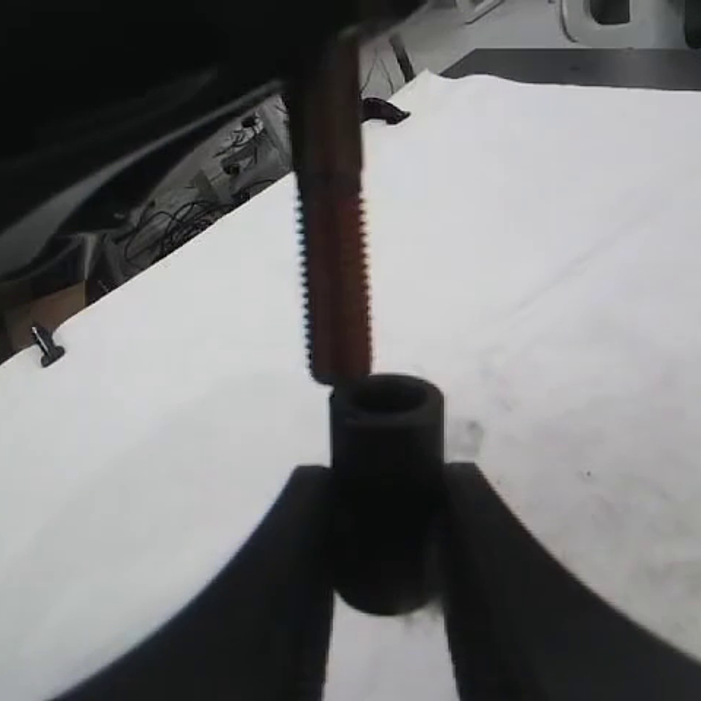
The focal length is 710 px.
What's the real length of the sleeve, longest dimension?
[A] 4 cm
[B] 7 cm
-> [A]
